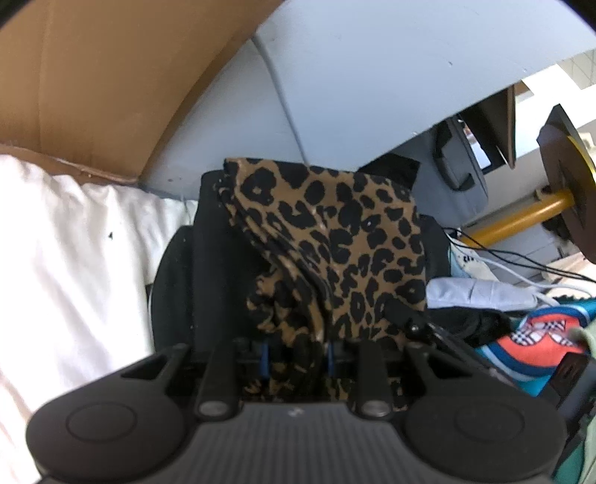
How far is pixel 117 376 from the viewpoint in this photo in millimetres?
65

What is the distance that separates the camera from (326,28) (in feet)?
0.447

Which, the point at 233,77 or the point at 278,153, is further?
the point at 278,153

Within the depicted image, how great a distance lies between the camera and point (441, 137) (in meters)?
0.452

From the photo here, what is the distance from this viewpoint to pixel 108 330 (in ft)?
0.505

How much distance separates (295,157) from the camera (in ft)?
0.842

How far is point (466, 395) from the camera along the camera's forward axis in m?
0.056

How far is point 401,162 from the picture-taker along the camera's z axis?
0.482 metres

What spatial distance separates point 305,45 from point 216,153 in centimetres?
12.6

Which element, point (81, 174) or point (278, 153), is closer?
point (81, 174)

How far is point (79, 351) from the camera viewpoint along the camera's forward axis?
134mm

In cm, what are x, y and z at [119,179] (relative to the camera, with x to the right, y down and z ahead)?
(-15.7, -7.6, 20.5)

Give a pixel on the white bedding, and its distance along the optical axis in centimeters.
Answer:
(67, 268), 14.1 centimeters

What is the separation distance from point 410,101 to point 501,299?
36.8 cm

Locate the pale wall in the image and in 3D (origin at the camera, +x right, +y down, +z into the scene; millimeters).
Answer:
(372,74), at (63, -153, 178)

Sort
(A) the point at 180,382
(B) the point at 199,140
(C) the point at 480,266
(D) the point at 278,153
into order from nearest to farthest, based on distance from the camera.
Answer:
(A) the point at 180,382, (B) the point at 199,140, (D) the point at 278,153, (C) the point at 480,266

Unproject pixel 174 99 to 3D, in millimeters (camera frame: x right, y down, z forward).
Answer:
(-77, -107, 144)

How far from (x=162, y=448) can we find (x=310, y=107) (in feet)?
0.779

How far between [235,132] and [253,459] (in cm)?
23.0
